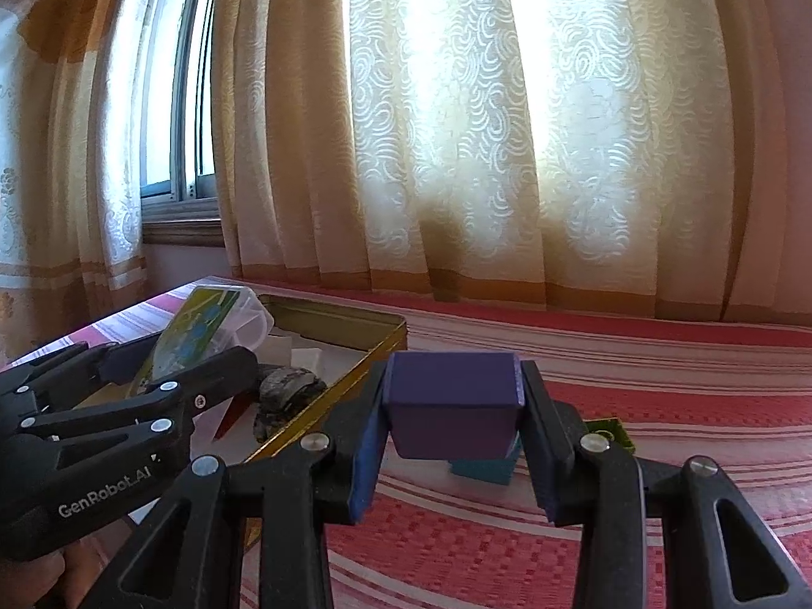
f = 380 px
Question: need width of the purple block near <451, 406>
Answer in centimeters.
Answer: 3.7 centimeters

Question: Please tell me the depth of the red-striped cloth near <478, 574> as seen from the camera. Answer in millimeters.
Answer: 145 millimeters

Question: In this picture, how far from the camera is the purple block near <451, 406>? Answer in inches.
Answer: 3.7 inches

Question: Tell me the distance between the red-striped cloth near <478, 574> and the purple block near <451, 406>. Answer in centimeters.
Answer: 12.9 centimeters

